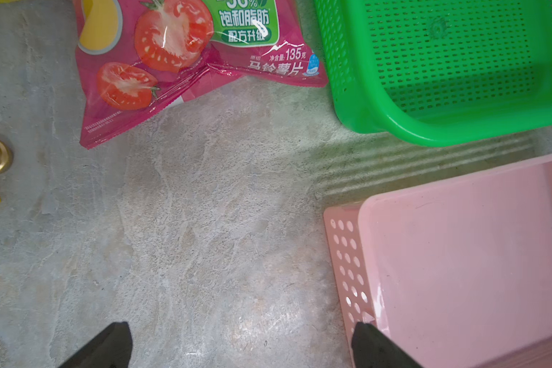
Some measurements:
Prompt: Is the magenta bag at (x=176, y=30) situated within 30 cm of the tips of the gripper's fingers, straight-line?
1) No 2) Yes
Response: 2

Prompt: Consider the magenta bag at (x=176, y=30). Is the green basket at (x=461, y=53) to its right or its left in the image?
1) left 2) right
Response: 2

Prompt: Would moving the gripper ahead by 10 cm carry its fingertips past the green basket at (x=461, y=53)?
1) Yes 2) No
Response: 2

